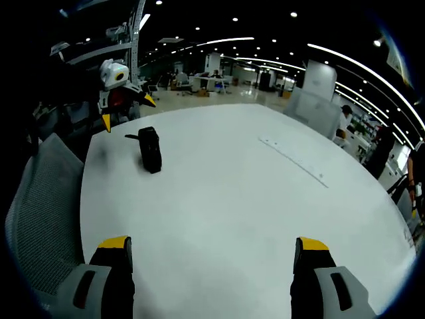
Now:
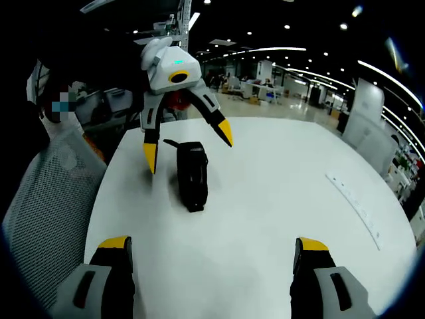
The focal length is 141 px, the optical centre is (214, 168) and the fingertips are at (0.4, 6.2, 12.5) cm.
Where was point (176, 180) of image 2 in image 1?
[141, 160]
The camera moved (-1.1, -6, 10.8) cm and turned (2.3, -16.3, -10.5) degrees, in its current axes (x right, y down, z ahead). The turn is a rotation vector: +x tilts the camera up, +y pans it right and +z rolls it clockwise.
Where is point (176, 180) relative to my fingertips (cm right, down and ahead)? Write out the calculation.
Match in image 1: (141, 160)
Lens distortion: too large to triangulate
Depth ~ 25.8 cm
Right of the camera = (x - centre x) * depth / focal length = (176 - 214) * 25.8 / 141 = -7.0 cm
Down from the camera = (y - centre y) * depth / focal length = (180 - 168) * 25.8 / 141 = 2.2 cm
From the fingertips = (right, down, depth) - fingertips = (-7.0, 2.2, 25.8) - (0.4, 6.2, 12.5) = (-7.4, -4.0, 13.3) cm
Between the fingers? no
